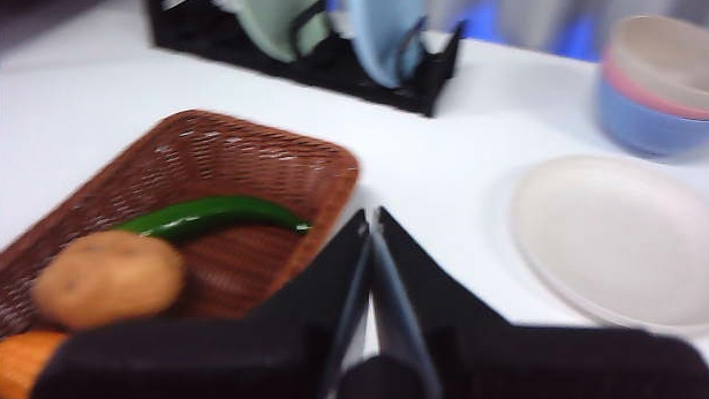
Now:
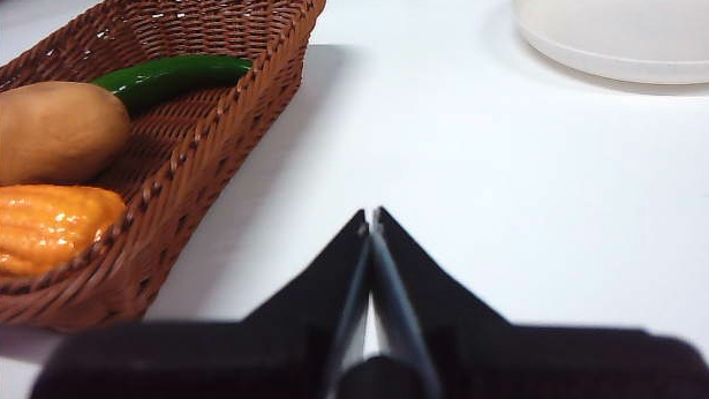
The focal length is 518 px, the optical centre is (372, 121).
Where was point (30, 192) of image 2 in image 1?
hidden
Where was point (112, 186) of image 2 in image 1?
hidden
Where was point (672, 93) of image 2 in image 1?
hidden
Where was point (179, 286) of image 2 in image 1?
out of view
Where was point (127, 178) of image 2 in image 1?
[171, 316]
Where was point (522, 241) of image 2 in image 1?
out of view
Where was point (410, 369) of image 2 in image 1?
on the gripper
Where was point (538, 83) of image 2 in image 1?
[523, 286]
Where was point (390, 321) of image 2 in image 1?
on the gripper
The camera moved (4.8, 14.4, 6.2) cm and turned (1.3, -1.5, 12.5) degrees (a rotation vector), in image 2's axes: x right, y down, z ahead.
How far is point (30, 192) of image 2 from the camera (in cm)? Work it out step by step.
In image 1: hidden, so can't triangulate
Depth by eye ~ 24.3 cm
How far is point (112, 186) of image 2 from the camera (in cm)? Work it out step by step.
In image 1: hidden, so can't triangulate
Depth by eye ~ 31.4 cm
